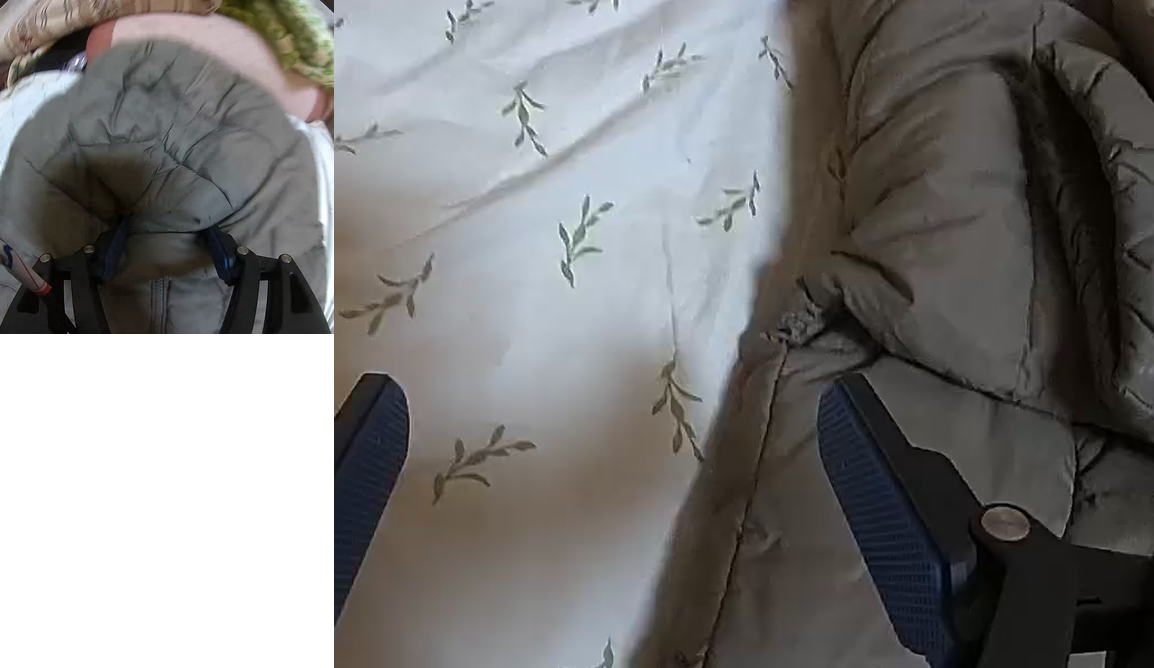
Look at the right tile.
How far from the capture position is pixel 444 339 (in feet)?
0.514

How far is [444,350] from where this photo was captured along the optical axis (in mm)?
156

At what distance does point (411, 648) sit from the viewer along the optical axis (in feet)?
0.413

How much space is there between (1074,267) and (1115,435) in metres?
0.062

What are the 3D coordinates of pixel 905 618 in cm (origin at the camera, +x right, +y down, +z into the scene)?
(2.2, 3.8, 8.5)

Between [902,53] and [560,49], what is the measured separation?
0.113 meters

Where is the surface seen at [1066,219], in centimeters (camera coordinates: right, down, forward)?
(9.7, -2.9, 18.7)

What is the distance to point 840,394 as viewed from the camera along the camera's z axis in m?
0.111

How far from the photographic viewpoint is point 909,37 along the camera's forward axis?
209 millimetres

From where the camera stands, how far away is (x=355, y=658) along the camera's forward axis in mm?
119

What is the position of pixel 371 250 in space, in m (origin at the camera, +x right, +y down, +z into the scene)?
(-0.095, -0.019, 0.156)

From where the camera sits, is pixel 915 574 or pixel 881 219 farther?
pixel 881 219

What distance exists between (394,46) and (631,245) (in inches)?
4.02

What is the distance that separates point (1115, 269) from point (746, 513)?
0.384 feet

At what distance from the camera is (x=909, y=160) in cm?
18.7

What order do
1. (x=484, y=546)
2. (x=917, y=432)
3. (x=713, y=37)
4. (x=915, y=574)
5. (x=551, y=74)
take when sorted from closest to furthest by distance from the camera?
(x=915, y=574)
(x=484, y=546)
(x=917, y=432)
(x=551, y=74)
(x=713, y=37)

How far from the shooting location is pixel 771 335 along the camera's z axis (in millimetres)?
186

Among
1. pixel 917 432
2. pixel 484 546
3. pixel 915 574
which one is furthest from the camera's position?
pixel 917 432

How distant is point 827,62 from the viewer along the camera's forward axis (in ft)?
0.843

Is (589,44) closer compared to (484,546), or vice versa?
(484,546)

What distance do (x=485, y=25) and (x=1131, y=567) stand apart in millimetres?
228

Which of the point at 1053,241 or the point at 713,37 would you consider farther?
the point at 713,37

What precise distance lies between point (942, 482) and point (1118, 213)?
12.1cm
